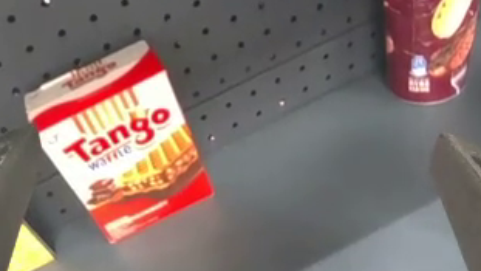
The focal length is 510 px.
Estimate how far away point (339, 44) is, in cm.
44.5
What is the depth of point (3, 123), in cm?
37.1
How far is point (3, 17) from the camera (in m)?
0.324
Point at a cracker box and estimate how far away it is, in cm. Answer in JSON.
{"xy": [104, 113], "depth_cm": 33.5}
